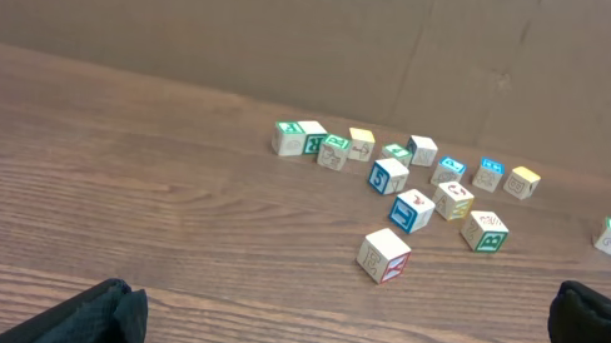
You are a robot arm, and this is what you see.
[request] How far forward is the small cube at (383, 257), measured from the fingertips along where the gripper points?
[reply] That'd be 19.5 centimetres.
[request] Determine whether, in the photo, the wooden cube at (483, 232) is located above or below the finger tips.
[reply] The wooden cube at (483, 232) appears above the finger tips in the photo.
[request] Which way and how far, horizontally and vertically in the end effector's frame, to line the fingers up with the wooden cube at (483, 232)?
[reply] In the gripper's frame, pointing the fingers straight at the wooden cube at (483, 232) calls for a shift of 15.1 centimetres to the right and 17.2 centimetres down.
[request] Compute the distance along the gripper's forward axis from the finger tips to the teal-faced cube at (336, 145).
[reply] About 36.7 centimetres along the axis.
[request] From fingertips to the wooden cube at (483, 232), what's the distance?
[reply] The gap is 34.8 centimetres.
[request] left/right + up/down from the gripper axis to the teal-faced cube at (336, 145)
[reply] Move 0.4 centimetres to the right and 12.4 centimetres down.
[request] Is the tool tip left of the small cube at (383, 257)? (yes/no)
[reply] yes
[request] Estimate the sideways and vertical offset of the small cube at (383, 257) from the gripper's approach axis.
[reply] The sideways and vertical offset from the gripper's axis to the small cube at (383, 257) is 4.2 centimetres to the right and 14.7 centimetres down.
